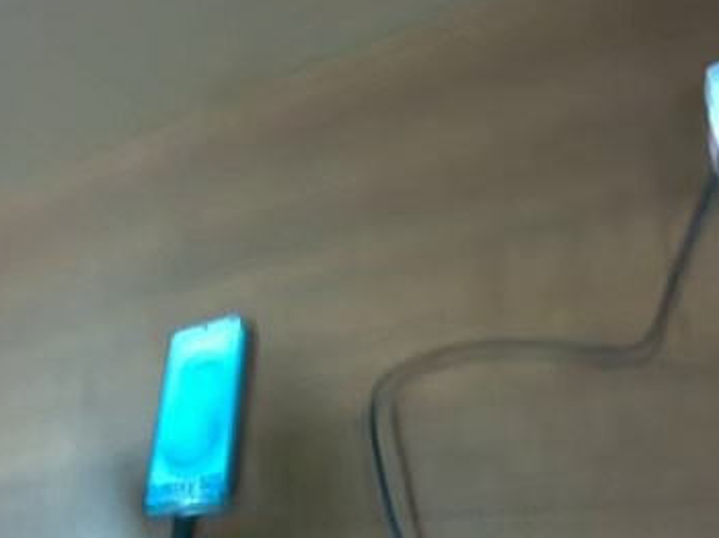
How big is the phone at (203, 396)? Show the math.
Physical span: about 14.9 cm
Edges: (185, 515), (215, 320)
Apparent span = sqrt((215 - 185)^2 + (515 - 320)^2) = 197 px
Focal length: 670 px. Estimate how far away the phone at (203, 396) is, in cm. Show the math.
Depth = focal length * physical span / apparent span = 670 * 14.9 / 197 = 50.7 cm
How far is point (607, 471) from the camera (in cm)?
34.8
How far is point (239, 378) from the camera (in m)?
0.480
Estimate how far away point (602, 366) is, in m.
0.377
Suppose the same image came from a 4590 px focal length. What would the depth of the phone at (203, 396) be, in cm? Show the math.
Depth = focal length * physical span / apparent span = 4590 * 14.9 / 197 = 347.2 cm
